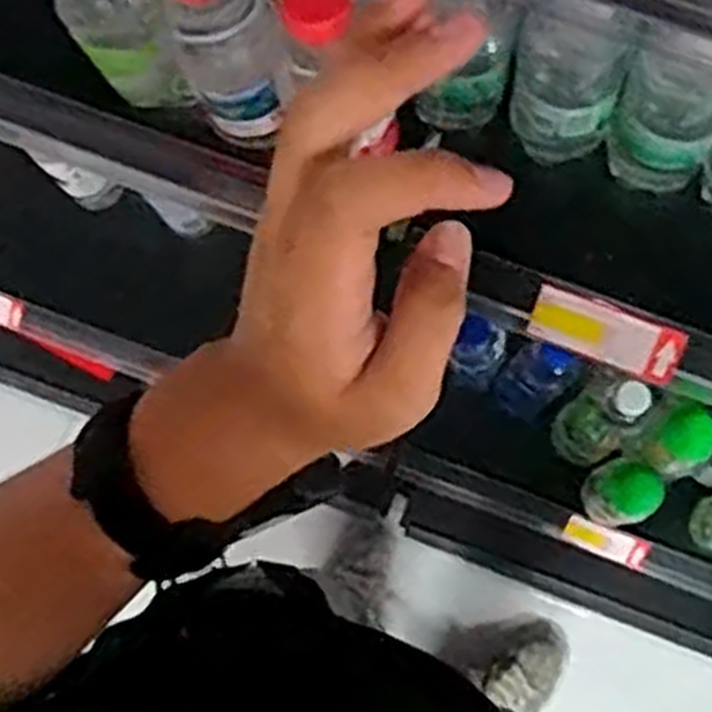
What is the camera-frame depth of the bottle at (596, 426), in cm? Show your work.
Edge pixels: (563, 458), (642, 382)
Real size across the line of sight ≈ 11.1 cm
Apparent size = sqrt((642 - 563)^2 + (458 - 382)^2) = 110 px
Focal length ≈ 1010 px
Distance = focal length * real size / apparent size = 1010 * 11.1 / 110 = 101.9 cm
